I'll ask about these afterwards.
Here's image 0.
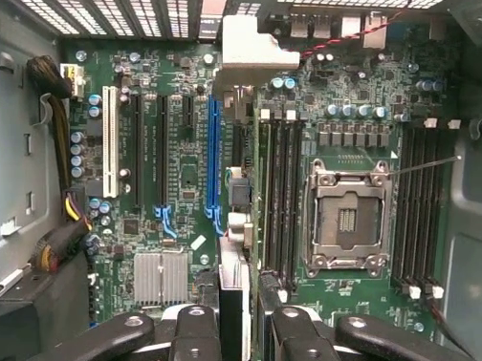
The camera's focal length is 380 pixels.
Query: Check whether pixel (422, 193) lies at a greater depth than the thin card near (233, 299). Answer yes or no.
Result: yes
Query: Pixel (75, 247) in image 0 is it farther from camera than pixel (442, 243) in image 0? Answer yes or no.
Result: no
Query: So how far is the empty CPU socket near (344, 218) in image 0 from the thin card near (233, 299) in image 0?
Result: 8.6 in
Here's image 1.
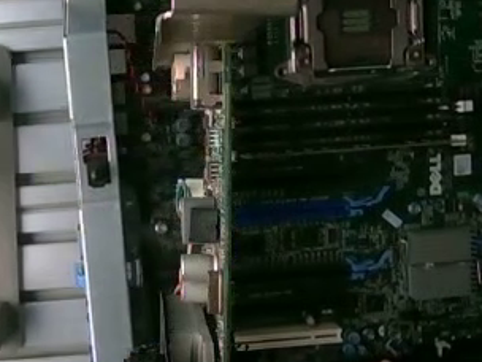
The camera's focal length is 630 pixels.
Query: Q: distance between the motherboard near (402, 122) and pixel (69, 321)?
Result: 10.0 in
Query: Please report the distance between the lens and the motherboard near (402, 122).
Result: 16.2 in
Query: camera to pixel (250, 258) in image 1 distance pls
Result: 16.1 in
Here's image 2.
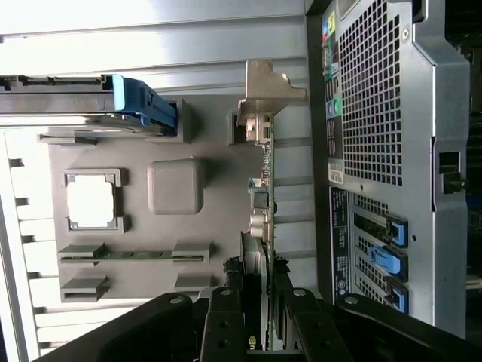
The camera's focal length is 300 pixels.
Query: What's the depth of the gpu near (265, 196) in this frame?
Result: 6.0 in
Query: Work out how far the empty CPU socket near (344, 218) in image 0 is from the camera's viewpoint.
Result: 12.9 in
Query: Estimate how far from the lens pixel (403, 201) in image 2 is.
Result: 6.5 in
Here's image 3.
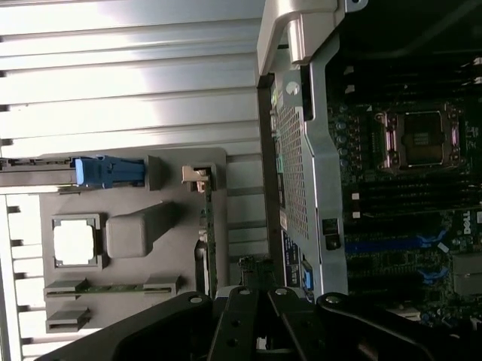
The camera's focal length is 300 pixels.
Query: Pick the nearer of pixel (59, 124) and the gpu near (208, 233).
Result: the gpu near (208, 233)
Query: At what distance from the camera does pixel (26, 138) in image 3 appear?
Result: 13.8 in
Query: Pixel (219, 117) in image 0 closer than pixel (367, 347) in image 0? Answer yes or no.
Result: no
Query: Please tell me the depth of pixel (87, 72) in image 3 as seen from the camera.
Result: 13.6 in
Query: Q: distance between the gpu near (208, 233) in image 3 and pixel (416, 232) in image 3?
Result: 9.4 in
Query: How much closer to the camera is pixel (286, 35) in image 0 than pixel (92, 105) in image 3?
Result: 2.1 in
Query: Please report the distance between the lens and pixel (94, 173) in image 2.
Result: 11.1 in
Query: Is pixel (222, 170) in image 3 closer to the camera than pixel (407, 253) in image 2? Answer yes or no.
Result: no
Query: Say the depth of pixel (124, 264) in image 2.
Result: 12.0 in
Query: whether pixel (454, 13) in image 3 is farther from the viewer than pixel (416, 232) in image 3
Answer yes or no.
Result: no
